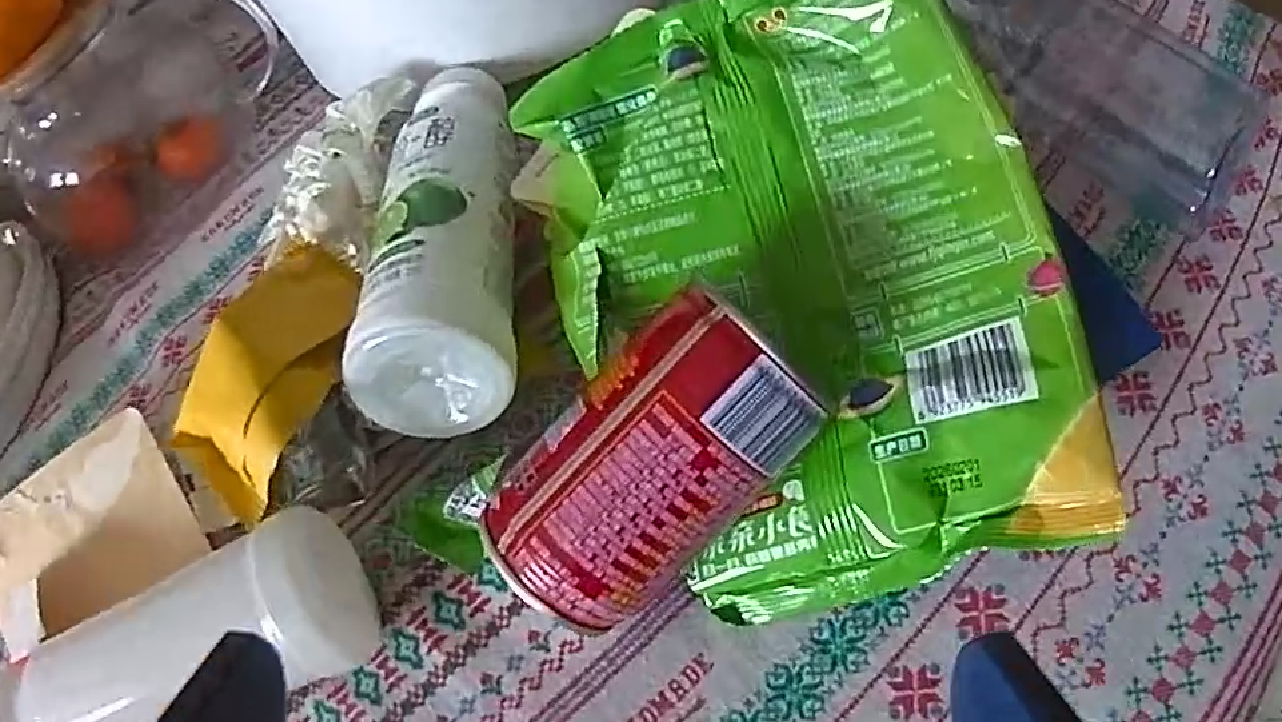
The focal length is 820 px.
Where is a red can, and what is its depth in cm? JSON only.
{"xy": [650, 470], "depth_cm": 18.3}
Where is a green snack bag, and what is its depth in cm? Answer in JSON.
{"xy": [823, 243], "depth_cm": 21.9}
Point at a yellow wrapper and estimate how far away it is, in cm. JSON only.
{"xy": [270, 377], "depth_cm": 21.5}
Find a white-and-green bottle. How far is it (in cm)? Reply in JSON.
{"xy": [443, 256], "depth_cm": 23.0}
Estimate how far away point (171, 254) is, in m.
0.36
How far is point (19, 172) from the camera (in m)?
0.33
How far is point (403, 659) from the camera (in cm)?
23.5
